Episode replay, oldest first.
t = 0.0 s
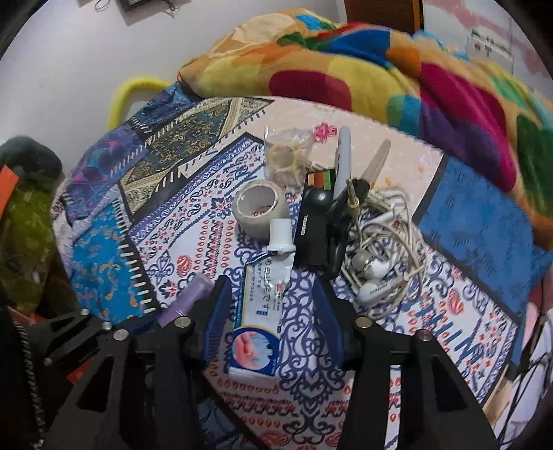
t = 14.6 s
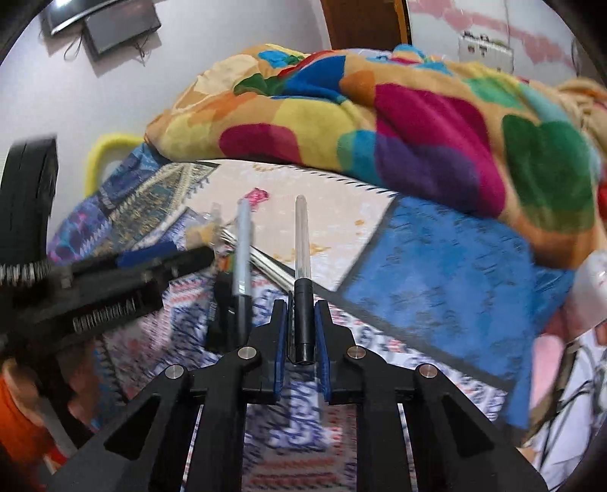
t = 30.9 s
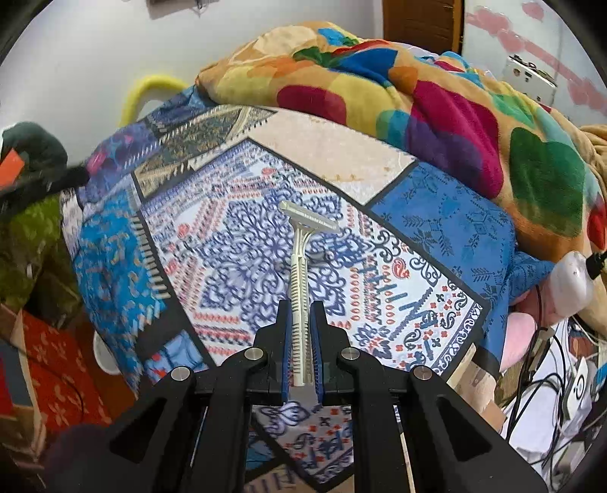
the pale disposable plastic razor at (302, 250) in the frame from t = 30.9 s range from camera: 14.4 centimetres
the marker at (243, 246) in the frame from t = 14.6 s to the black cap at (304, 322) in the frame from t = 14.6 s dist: 8.0 centimetres
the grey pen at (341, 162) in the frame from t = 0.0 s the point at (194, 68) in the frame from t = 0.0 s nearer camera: the grey pen at (341, 162) in the frame from t = 0.0 s
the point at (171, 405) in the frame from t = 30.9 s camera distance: 4.8 centimetres
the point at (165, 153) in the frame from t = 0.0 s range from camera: 26.8 centimetres
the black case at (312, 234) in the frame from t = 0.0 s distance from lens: 13.7 centimetres
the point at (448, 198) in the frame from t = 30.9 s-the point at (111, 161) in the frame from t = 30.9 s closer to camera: the point at (448, 198) in the frame from t = 30.9 s
